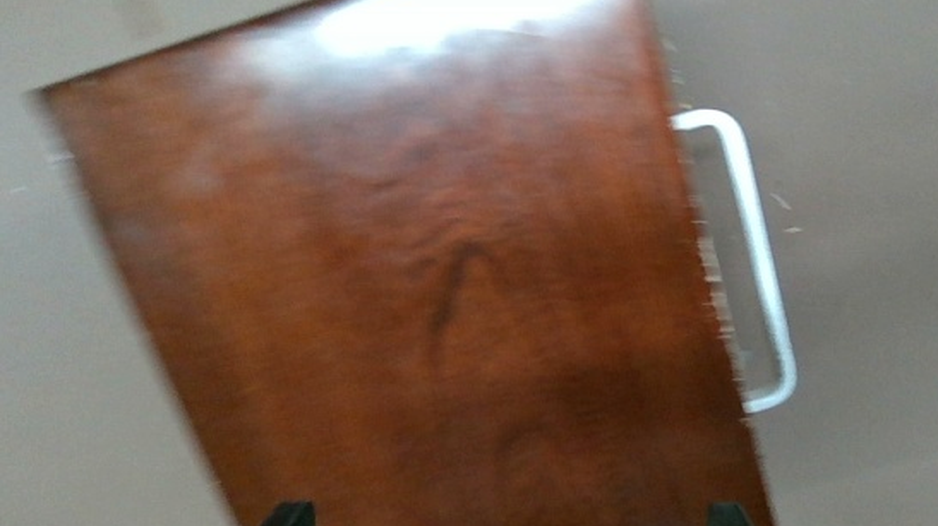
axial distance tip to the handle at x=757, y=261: 342 mm
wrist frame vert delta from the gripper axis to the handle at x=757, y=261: 37 mm up
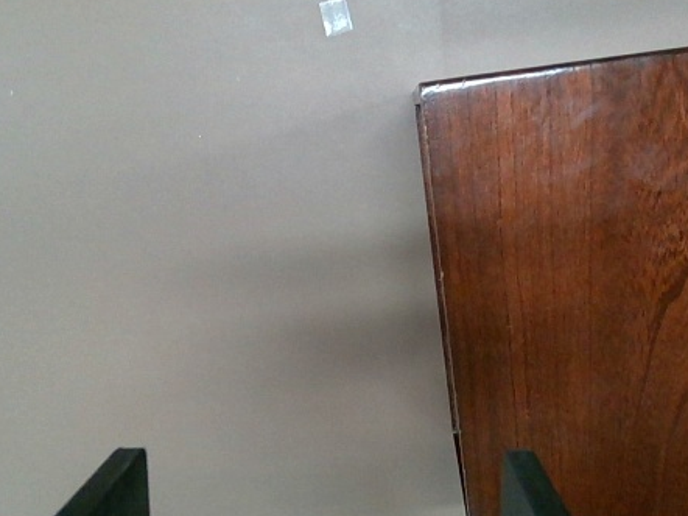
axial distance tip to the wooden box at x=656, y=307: 197 mm
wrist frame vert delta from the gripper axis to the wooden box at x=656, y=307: 2 mm up
